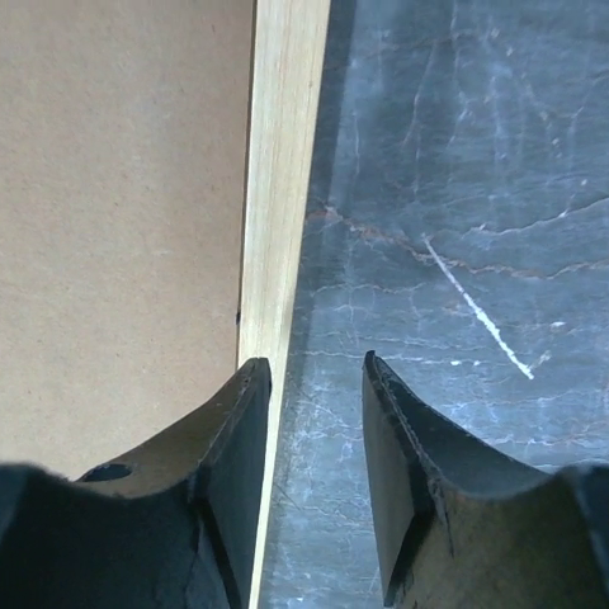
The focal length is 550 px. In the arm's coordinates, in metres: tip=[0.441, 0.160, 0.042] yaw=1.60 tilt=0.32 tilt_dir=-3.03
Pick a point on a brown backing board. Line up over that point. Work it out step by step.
Brown backing board: pixel (15, 132)
Going straight down, the gripper lands at: (318, 305)
Gap right in the image ≈ -0.080 m
Gap up in the image ≈ 0.055 m
Image right, in the arm's axes = (cos(yaw), sin(yaw)) = (cos(1.60), sin(1.60)) = (-0.029, 1.000)
Image up, in the arm's axes = (-sin(yaw), cos(yaw)) = (-1.000, -0.029)
Move = gap right × image right + gap up × image up = -0.080 × (-0.029, 1.000) + 0.055 × (-1.000, -0.029) = (-0.053, -0.082) m
New position = tip + move = (0.441, 0.160) + (-0.053, -0.082) = (0.388, 0.078) m
Length of the move = √((-0.053)² + (-0.082)²) = 0.098 m
Lined up before moving (within 0.02 m)? 0.098 ≥ 0.02, so no
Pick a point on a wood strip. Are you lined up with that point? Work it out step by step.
Wood strip: pixel (298, 66)
Going straight down, the gripper lands at: (318, 305)
Gap right in the image ≈ -0.005 m
Gap up in the image ≈ 0.072 m
Image right, in the arm's axes = (cos(yaw), sin(yaw)) = (cos(1.60), sin(1.60)) = (-0.029, 1.000)
Image up, in the arm's axes = (-sin(yaw), cos(yaw)) = (-1.000, -0.029)
Move = gap right × image right + gap up × image up = -0.005 × (-0.029, 1.000) + 0.072 × (-1.000, -0.029) = (-0.072, -0.007) m
New position = tip + move = (0.441, 0.160) + (-0.072, -0.007) = (0.369, 0.153) m
Length of the move = √((-0.072)² + (-0.007)²) = 0.072 m
Lined up (within 0.02 m)? 0.072 ≥ 0.02, so no
